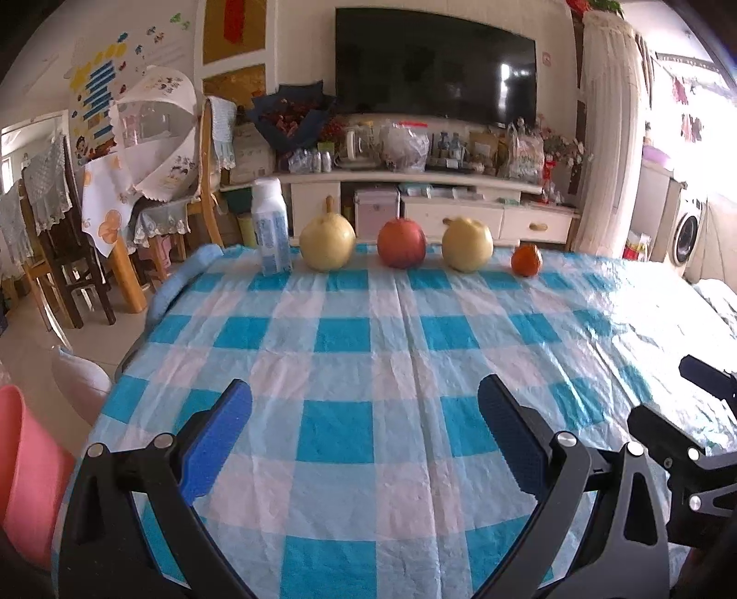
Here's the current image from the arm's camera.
**Which is farther from the spot the photo was taken from, the spot at <288, 415> or the spot at <550, 333>?
(A) the spot at <550, 333>
(B) the spot at <288, 415>**
(A)

**Compute the depth of the spot at <172, 316> in camera coordinates.
(A) 0.63 m
(B) 0.29 m**
(B)

**Which is closer: the spot at <517, 472>, the spot at <355, 366>?
(A) the spot at <355, 366>
(B) the spot at <517, 472>**
(B)

**Say whether the spot at <390, 526> sits closer to the lens than the spot at <565, 331> does.
(A) Yes
(B) No**
(A)

